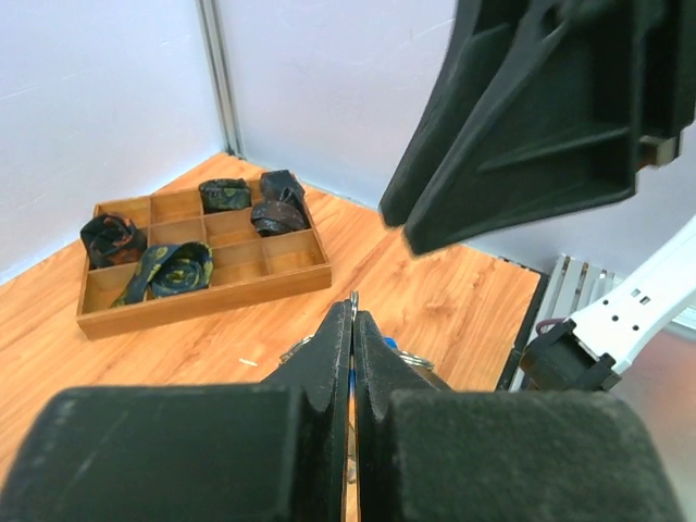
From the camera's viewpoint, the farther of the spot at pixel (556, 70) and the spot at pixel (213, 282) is the spot at pixel (213, 282).
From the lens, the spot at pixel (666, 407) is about 0.536 m away.
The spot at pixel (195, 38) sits 0.796 m from the camera.
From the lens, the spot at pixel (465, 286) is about 0.673 m away.
